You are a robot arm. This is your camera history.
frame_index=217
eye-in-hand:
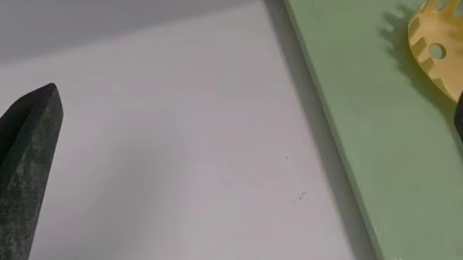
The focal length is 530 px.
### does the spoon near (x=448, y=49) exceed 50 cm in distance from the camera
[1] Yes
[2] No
2

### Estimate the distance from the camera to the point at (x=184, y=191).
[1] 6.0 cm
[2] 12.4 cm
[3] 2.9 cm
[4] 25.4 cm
4

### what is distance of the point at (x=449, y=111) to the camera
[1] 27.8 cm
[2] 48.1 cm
1

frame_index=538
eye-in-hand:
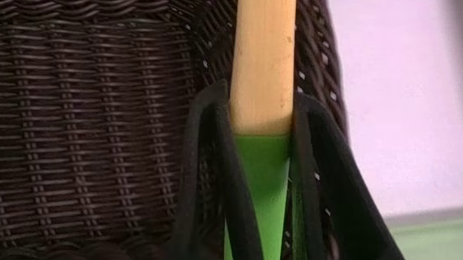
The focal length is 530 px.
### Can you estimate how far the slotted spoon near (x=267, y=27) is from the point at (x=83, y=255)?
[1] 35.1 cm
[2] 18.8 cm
2

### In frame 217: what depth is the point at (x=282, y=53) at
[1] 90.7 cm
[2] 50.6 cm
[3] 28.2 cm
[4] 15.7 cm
3

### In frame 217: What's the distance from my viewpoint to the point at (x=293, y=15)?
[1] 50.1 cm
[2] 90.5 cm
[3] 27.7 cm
3

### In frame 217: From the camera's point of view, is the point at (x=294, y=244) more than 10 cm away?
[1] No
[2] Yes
2

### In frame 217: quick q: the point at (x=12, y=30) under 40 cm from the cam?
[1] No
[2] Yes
2

